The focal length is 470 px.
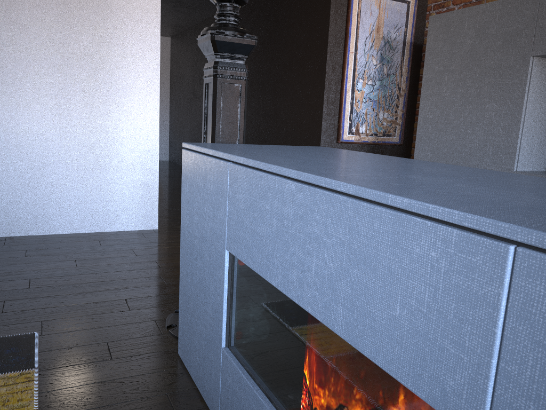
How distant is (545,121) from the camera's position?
311cm

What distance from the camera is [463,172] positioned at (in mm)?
1125

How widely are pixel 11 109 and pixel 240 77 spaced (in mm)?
2166

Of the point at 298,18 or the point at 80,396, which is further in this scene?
the point at 298,18

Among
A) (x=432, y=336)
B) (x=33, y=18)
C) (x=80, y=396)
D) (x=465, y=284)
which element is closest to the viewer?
(x=465, y=284)

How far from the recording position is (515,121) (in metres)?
3.06

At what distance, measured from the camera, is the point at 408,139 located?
4.88 m

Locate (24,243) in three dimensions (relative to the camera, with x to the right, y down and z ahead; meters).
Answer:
(-1.73, 0.24, 3.29)

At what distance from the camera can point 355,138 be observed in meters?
4.53

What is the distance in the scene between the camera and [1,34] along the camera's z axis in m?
3.19

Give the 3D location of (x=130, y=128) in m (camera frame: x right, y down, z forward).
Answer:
(-1.11, -0.61, 3.66)

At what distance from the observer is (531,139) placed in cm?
309

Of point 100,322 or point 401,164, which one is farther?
point 100,322

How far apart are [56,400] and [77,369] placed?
0.65ft

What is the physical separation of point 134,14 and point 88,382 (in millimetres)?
2798

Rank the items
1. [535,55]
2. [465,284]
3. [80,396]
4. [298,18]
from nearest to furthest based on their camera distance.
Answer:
[465,284] → [80,396] → [535,55] → [298,18]

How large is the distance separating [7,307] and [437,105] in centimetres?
316

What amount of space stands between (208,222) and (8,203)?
8.42 ft

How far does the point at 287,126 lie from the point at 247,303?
3.93 m

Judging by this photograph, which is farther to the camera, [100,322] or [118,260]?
[118,260]

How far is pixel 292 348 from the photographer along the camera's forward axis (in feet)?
3.38

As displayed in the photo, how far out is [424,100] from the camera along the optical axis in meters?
3.77

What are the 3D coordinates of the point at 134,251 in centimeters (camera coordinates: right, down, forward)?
(-96, 30, 325)
